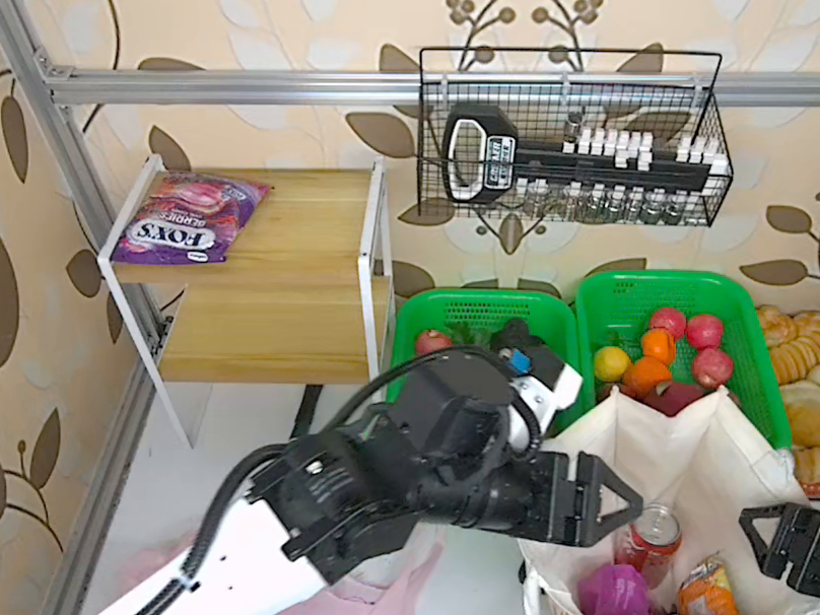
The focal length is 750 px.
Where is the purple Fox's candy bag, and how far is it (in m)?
(187, 217), 0.851 m
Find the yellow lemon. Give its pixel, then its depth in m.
(612, 362), 1.125 m
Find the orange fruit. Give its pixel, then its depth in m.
(659, 344), 1.138 m
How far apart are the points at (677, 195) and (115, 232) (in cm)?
64.3
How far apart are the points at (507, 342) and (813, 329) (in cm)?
47.7
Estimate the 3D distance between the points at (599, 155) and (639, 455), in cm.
33.8
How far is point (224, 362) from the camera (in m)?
0.962
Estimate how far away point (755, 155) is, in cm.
101.7
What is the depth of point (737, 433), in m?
0.757
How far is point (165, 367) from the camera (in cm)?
97.3
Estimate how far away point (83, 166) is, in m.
1.012
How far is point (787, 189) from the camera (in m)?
1.063
